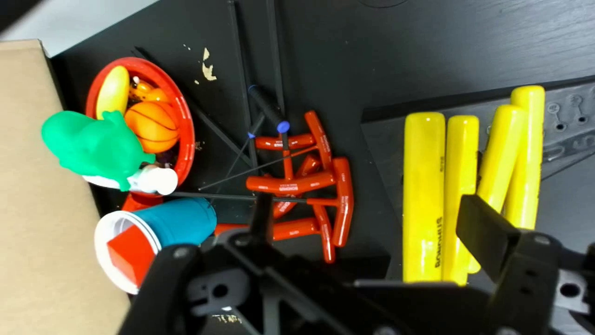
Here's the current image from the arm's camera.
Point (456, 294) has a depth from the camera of 9 cm.
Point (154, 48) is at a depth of 45 cm.
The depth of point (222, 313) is 50 cm.
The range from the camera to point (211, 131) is 44 cm.
